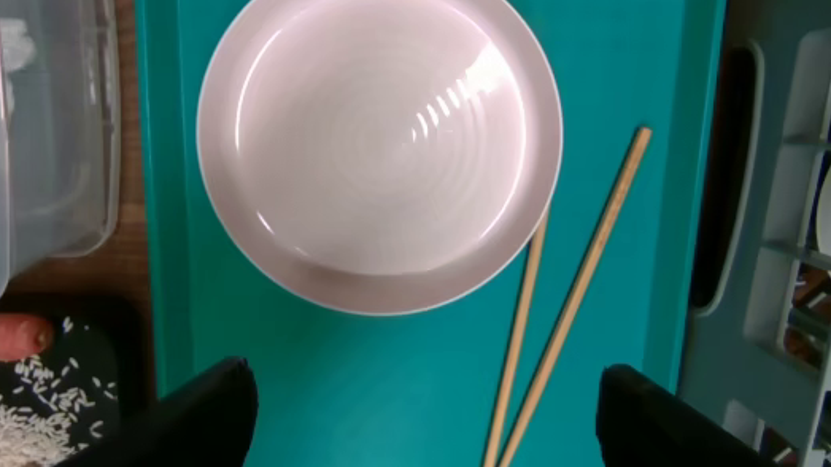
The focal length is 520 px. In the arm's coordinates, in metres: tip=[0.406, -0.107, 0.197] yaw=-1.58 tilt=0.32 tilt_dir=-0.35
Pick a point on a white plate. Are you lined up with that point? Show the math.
White plate: pixel (380, 111)
Where the gripper would land: (388, 206)
Error right in the picture ≈ -0.003 m
Error up in the picture ≈ 0.052 m
Picture right, in the arm's axes = (cos(yaw), sin(yaw)) = (cos(-1.58), sin(-1.58)) = (-0.009, -1.000)
Picture up, in the arm's axes = (-sin(yaw), cos(yaw)) = (1.000, -0.009)
Move = error right × picture right + error up × picture up = -0.003 × (-0.009, -1.000) + 0.052 × (1.000, -0.009) = (0.052, 0.003) m
Target = tip + move = (0.406, -0.107) + (0.052, 0.003) = (0.458, -0.104) m
Length of the move = √(0.052² + 0.003²) = 0.052 m
Lined up (within 0.02 m)? 0.052 ≥ 0.02, so no
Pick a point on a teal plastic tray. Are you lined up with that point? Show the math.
Teal plastic tray: pixel (375, 383)
Where the gripper would land: (388, 206)
Error right in the picture ≈ -0.008 m
Error up in the picture ≈ -0.109 m
Picture right, in the arm's axes = (cos(yaw), sin(yaw)) = (cos(-1.58), sin(-1.58)) = (-0.009, -1.000)
Picture up, in the arm's axes = (-sin(yaw), cos(yaw)) = (1.000, -0.009)
Move = error right × picture right + error up × picture up = -0.008 × (-0.009, -1.000) + (-0.109) × (1.000, -0.009) = (-0.109, 0.009) m
Target = tip + move = (0.406, -0.107) + (-0.109, 0.009) = (0.297, -0.098) m
Length of the move = √((-0.109)² + 0.009²) = 0.109 m
Lined up (within 0.02 m)? 0.109 ≥ 0.02, so no
